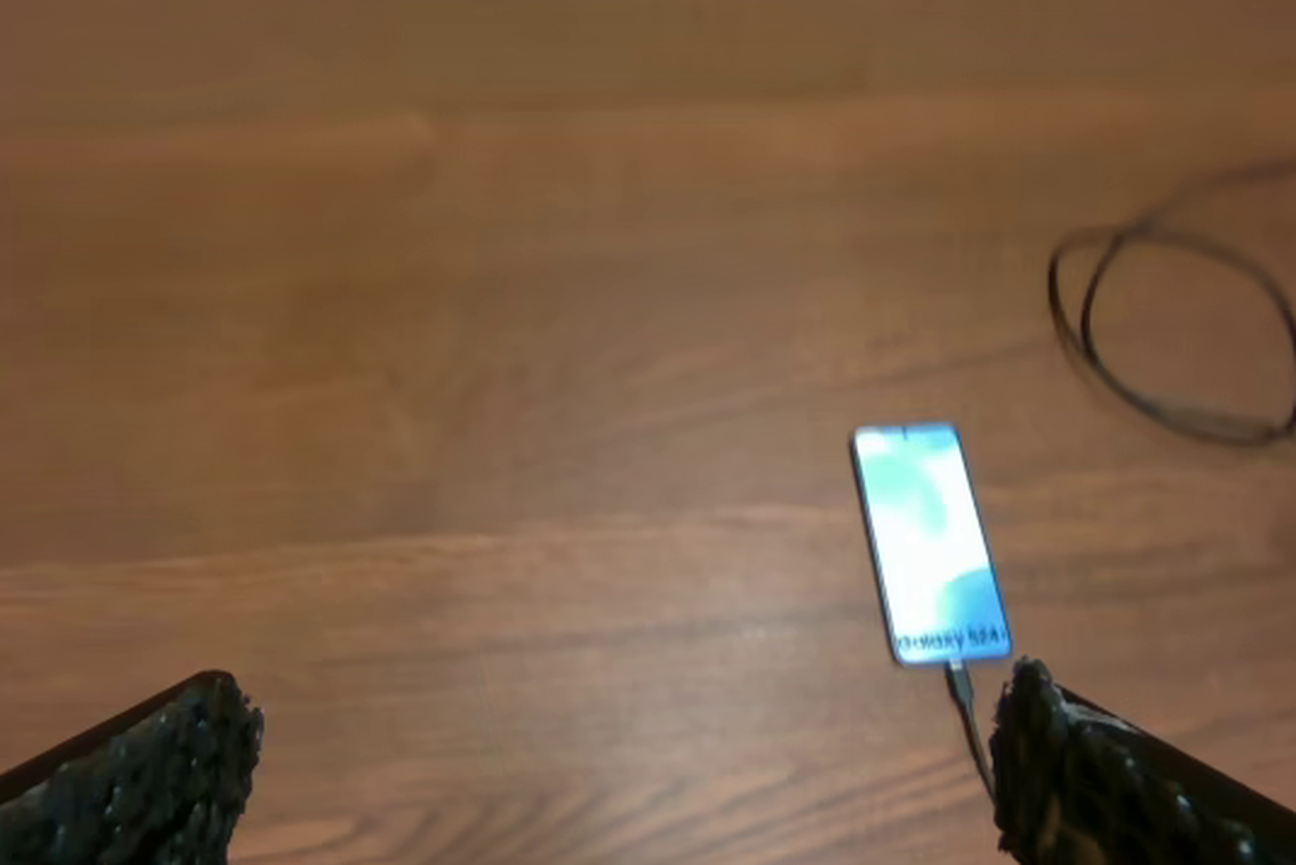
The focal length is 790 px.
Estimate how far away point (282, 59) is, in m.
0.61
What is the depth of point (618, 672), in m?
0.48
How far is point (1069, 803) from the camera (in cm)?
8.2
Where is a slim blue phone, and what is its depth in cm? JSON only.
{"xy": [948, 621], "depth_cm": 49.7}
